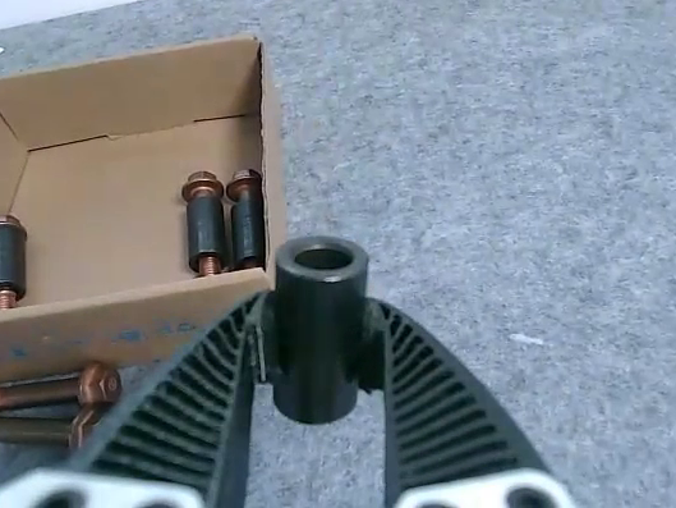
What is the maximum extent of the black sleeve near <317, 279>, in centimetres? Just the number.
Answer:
3.7
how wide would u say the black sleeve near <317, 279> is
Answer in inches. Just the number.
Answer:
0.6
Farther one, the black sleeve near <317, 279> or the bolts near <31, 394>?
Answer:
bolts
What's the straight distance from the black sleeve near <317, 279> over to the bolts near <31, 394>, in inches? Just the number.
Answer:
7.8
